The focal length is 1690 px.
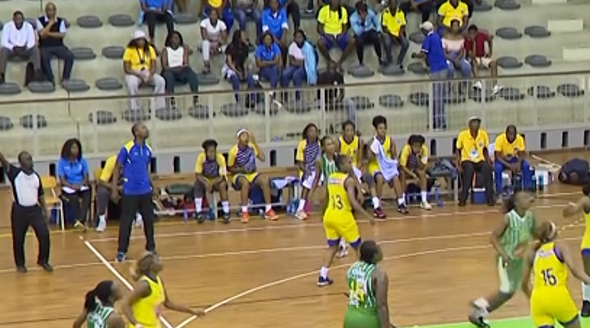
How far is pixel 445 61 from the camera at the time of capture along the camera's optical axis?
99.4ft

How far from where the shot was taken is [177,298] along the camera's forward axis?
20.5 metres

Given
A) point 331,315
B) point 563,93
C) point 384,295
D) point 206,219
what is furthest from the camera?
point 563,93

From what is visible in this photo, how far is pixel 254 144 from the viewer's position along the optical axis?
24.7 metres

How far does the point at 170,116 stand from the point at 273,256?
6.03 metres

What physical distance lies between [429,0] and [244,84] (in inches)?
175

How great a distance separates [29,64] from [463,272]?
1075 cm

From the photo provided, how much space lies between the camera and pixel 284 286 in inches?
829

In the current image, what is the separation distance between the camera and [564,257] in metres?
15.5

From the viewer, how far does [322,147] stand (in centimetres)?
2257

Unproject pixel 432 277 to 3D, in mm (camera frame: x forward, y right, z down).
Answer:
(21272, 1740, 1438)

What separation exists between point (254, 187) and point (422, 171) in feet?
8.43

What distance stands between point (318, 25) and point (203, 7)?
2.09 m

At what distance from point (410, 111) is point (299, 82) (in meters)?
2.04

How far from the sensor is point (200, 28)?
3046 cm

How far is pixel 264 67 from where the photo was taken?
2956cm

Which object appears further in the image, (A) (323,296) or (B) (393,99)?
(B) (393,99)

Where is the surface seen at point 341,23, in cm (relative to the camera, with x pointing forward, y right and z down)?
(3069, 84, -253)

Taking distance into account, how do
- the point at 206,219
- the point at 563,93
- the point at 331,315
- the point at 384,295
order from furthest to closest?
the point at 563,93, the point at 206,219, the point at 331,315, the point at 384,295

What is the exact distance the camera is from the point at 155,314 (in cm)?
1538

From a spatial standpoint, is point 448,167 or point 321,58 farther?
point 321,58

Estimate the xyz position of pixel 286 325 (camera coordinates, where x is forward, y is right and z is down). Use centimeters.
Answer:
(1920, -10, 184)

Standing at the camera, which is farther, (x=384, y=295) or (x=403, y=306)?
(x=403, y=306)
